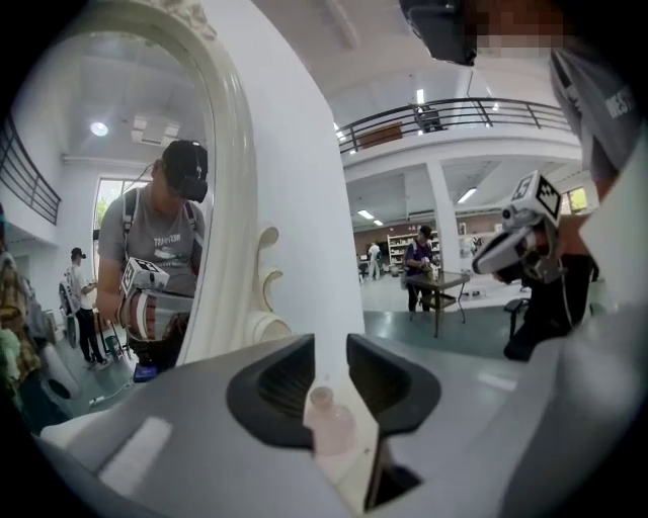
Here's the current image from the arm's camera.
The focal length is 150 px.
Input: Is the spot at pixel <406, 157> or is the spot at pixel <219, 227> the farther one from the camera?
Output: the spot at pixel <406, 157>
Input: Is the spot at pixel <456, 300> or is the spot at pixel <225, 226> the farther one from the camera?
Output: the spot at pixel <456, 300>
Input: Is the spot at pixel <433, 180> or is the spot at pixel <242, 218> the farther one from the camera?
Output: the spot at pixel <433, 180>
Input: Along the viewing direction, how far away is the spot at pixel <257, 316>? Roughly is fine. Don't use digits.
Output: eighteen centimetres
Input: Please compute the straight-line distance between the spot at pixel <456, 300> and the spot at pixel <242, 218>. Roughly is fine. Don't use digits.
Output: two hundred fifty centimetres
Input: How far is it from the spot at pixel <225, 226> over to the spot at pixel <406, 157>? Roughly is fine. Don't use digits.
Output: two hundred eighty-three centimetres
Input: Find the distance between the spot at pixel <433, 180> and the spot at pixel <219, 227>. Roughly is fine. Don't use digits.
Output: two hundred seventy-three centimetres
